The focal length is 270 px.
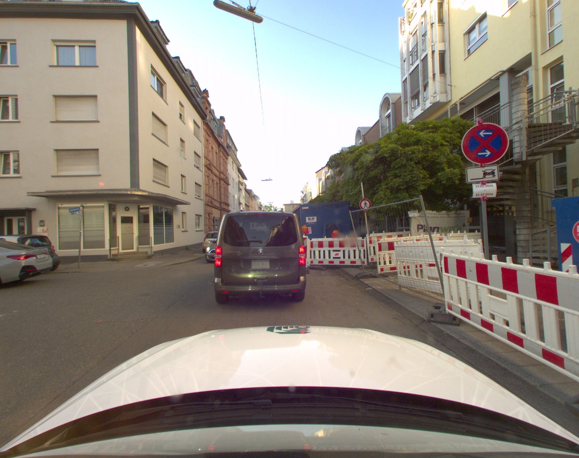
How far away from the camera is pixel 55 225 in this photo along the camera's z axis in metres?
13.0

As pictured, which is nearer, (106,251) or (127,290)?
(127,290)

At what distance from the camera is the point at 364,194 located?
11746 millimetres

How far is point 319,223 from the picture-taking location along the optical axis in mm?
11454

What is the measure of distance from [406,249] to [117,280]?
8531 mm

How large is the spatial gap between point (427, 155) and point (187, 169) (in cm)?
1788

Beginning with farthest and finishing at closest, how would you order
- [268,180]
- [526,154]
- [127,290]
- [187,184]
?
[268,180]
[187,184]
[526,154]
[127,290]

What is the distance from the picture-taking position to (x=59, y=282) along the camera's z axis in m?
8.24

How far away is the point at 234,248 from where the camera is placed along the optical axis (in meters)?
5.06

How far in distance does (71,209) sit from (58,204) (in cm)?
62

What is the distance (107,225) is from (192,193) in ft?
30.6

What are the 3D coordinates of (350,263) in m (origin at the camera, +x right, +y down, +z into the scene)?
(2.20, 1.21, 9.67)

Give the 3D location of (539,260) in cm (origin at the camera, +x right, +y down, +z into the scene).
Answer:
(236, 30, 256)

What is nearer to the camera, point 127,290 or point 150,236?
point 127,290

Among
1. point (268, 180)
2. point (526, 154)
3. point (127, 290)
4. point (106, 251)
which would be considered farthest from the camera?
point (268, 180)

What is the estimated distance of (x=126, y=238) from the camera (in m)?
14.5

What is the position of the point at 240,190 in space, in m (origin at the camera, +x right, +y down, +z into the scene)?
(-9.73, -7.64, 52.28)

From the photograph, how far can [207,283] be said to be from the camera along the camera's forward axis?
736 centimetres

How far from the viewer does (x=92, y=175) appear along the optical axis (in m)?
13.2

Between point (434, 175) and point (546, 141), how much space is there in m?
2.70

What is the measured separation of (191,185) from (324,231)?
584 inches

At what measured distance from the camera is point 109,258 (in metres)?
13.2
